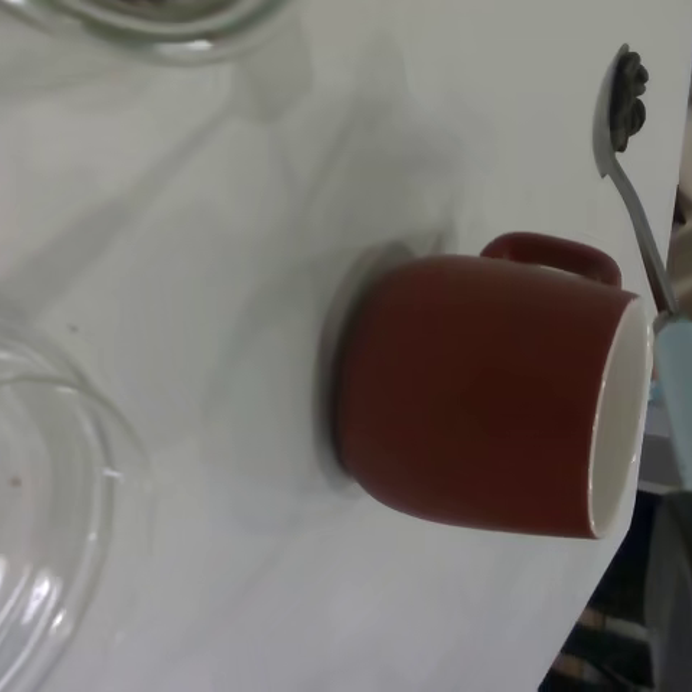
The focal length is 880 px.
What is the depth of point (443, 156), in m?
0.354
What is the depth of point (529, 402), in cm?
26.4
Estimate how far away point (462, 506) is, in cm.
28.5
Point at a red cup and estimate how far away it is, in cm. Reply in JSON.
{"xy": [493, 382], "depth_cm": 26.9}
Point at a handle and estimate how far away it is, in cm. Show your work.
Position in the image: (528, 248)
Edge pixels: (492, 240), (618, 269)
Span in the image = √((618 - 492)² + (269 - 240)²) = 129 px
Actual span ≈ 5.3 cm
Distance = focal length · actual span / span in the image = 880 · 5.3 / 129 = 36.2 cm
